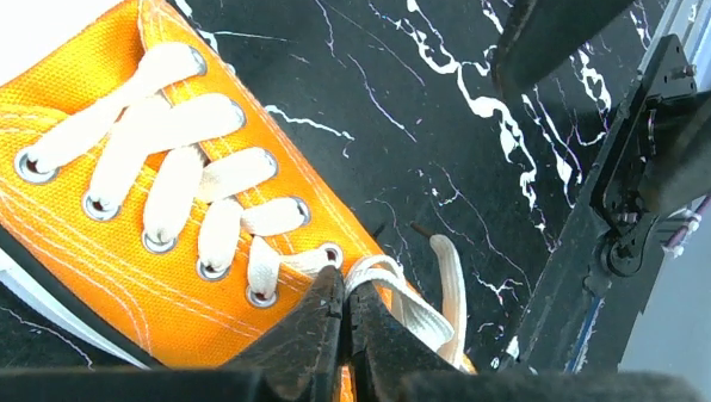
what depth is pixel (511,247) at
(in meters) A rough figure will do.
Roughly 0.30 m.
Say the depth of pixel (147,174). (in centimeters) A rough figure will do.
Roughly 13 cm.
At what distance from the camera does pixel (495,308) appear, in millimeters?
Pixel (495,308) sits about 290 mm away.
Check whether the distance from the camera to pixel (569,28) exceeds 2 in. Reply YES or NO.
YES
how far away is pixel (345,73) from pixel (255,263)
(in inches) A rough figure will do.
They're about 5 in apart.
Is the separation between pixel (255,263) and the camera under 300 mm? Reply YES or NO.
YES
